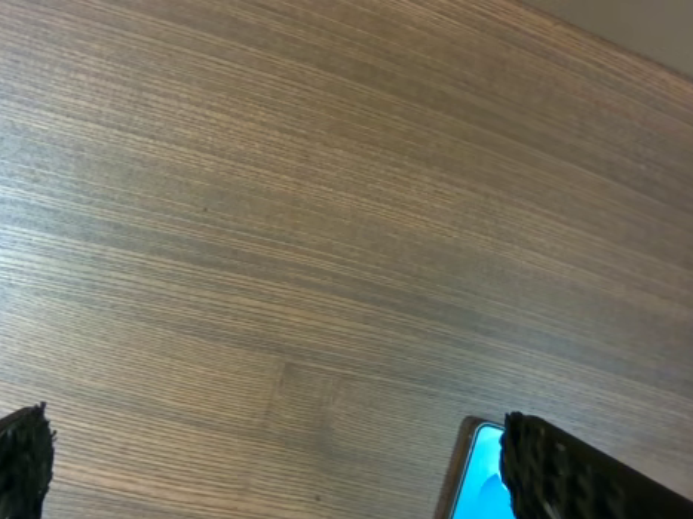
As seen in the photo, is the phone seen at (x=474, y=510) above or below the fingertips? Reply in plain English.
The phone seen at (x=474, y=510) appears below the fingertips in the photo.
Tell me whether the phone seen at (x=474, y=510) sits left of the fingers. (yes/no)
no
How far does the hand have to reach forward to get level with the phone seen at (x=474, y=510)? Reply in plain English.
Ignoring sideways offset, the phone seen at (x=474, y=510) is ahead of the fingertips along the gripper's axis by 14.2 cm.
